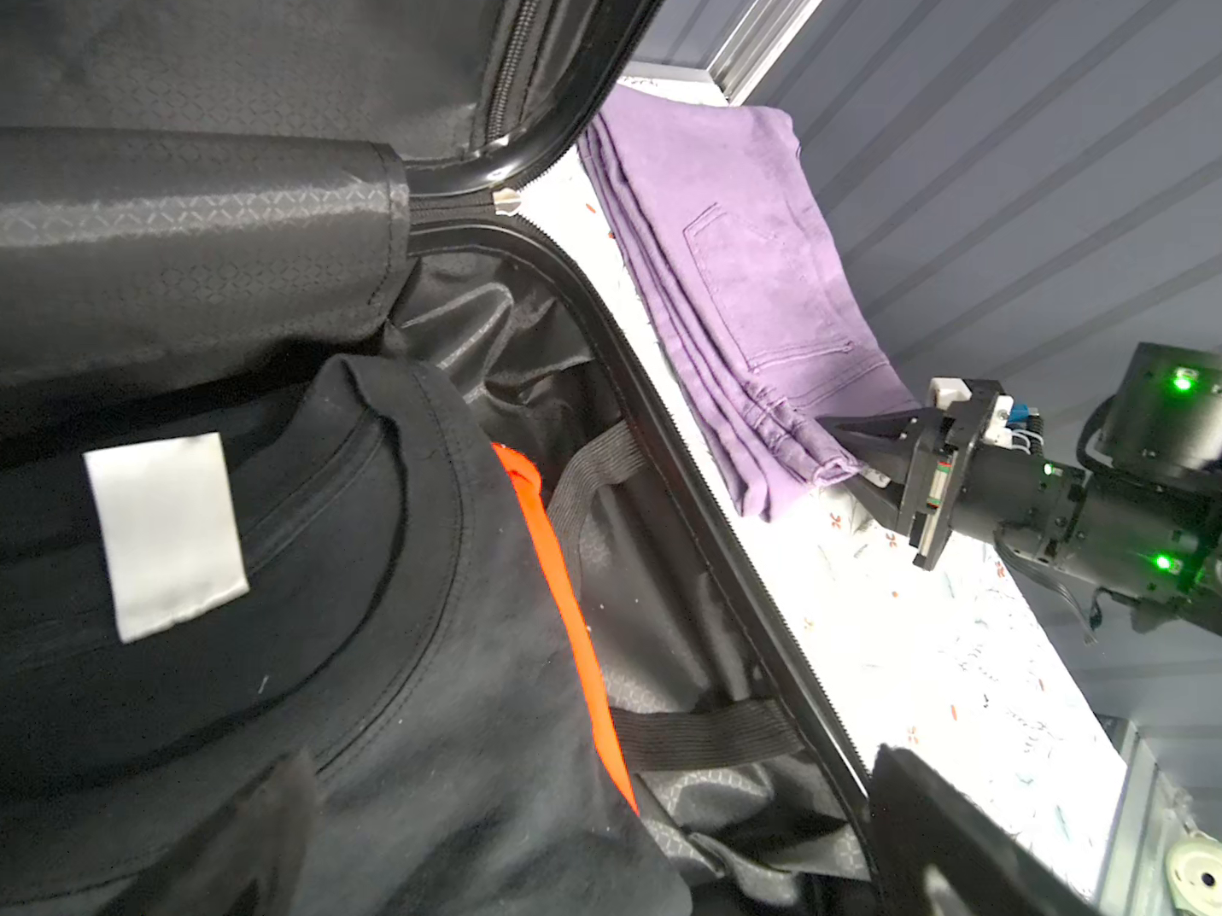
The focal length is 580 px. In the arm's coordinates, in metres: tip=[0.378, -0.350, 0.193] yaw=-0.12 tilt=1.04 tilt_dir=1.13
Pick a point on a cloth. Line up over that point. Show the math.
Cloth: pixel (774, 353)
Where the gripper would land: (433, 789)
Offset right in the picture ≈ 0.237 m
Offset up in the picture ≈ 0.265 m
Picture right, in the arm's axes = (cos(yaw), sin(yaw)) = (cos(-0.12), sin(-0.12)) = (0.993, -0.120)
Picture up, in the arm's axes = (-sin(yaw), cos(yaw)) = (0.120, 0.993)
Move = offset right * picture right + offset up * picture up = 0.237 * (0.993, -0.120) + 0.265 * (0.120, 0.993) = (0.267, 0.235) m
Target = tip + move = (0.378, -0.350) + (0.267, 0.235) = (0.645, -0.115) m
Length of the move = sqrt(0.267^2 + 0.235^2) = 0.356 m
Lined up before the move (within 0.02 m)? 0.356 >= 0.02, so no
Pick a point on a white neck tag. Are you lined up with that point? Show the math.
White neck tag: pixel (160, 485)
Where the gripper would land: (433, 789)
Offset right in the picture ≈ -0.085 m
Offset up in the picture ≈ 0.067 m
Picture right, in the arm's axes = (cos(yaw), sin(yaw)) = (cos(-0.12), sin(-0.12)) = (0.993, -0.120)
Picture up, in the arm's axes = (-sin(yaw), cos(yaw)) = (0.120, 0.993)
Move = offset right * picture right + offset up * picture up = -0.085 * (0.993, -0.120) + 0.067 * (0.120, 0.993) = (-0.076, 0.077) m
Target = tip + move = (0.378, -0.350) + (-0.076, 0.077) = (0.302, -0.273) m
Length of the move = sqrt((-0.076)^2 + 0.077^2) = 0.108 m
Lined up (within 0.02 m)? 0.108 >= 0.02, so no
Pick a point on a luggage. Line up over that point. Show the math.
Luggage: pixel (143, 172)
Where the gripper would land: (433, 789)
Offset right in the picture ≈ -0.107 m
Offset up in the picture ≈ 0.139 m
Picture right, in the arm's axes = (cos(yaw), sin(yaw)) = (cos(-0.12), sin(-0.12)) = (0.993, -0.120)
Picture up, in the arm's axes = (-sin(yaw), cos(yaw)) = (0.120, 0.993)
Move = offset right * picture right + offset up * picture up = -0.107 * (0.993, -0.120) + 0.139 * (0.120, 0.993) = (-0.090, 0.151) m
Target = tip + move = (0.378, -0.350) + (-0.090, 0.151) = (0.288, -0.199) m
Length of the move = sqrt((-0.090)^2 + 0.151^2) = 0.176 m
Lined up before the move (within 0.02 m)? 0.176 >= 0.02, so no
